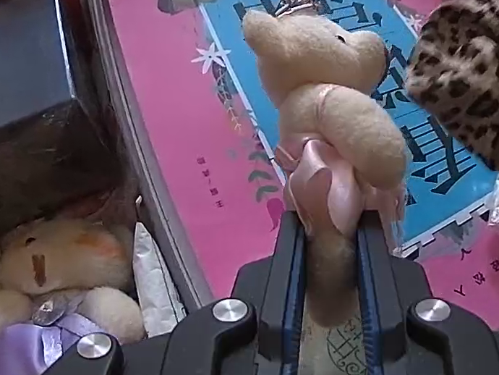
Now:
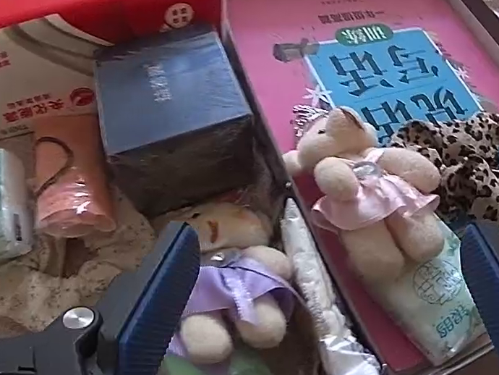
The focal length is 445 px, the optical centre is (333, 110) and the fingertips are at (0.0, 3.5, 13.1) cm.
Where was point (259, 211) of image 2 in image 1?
[122, 227]
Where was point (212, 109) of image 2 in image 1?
[30, 94]
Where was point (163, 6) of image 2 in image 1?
out of view
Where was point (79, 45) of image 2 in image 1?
out of view
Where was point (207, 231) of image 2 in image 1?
[30, 270]
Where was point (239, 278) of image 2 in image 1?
[60, 346]
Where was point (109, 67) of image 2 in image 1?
out of view
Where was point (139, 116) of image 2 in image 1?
out of view
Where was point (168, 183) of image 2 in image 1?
[3, 192]
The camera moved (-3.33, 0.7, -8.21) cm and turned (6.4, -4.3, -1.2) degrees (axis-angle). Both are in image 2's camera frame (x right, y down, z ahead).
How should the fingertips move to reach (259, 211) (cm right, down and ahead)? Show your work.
Same point in image 1: (122, 227)
Lens distortion: too large to triangulate
Depth by eye ≈ 24.7 cm
Right of the camera = (x − centre x) × depth / focal length = (259 − 333) × 24.7 / 445 = -4.1 cm
Down from the camera = (y − centre y) × depth / focal length = (211 − 110) × 24.7 / 445 = 5.6 cm
Offset = (right, down, depth) − fingertips = (-4.1, 5.6, 24.7) − (0.0, 3.5, 13.1) = (-4.1, 2.1, 11.6) cm
Between the fingers? no
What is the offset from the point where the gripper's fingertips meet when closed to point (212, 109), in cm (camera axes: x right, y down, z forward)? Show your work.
Same point in image 1: (30, 94)
Lens distortion: too large to triangulate
Depth by eye ≈ 21.1 cm
Right of the camera ≈ -5.9 cm
Down from the camera ≈ 0.0 cm
Offset = (right, down, depth) − fingertips = (-5.9, 0.0, 21.1) − (0.0, 3.5, 13.1) = (-5.9, -3.5, 8.0) cm
Between the fingers? no
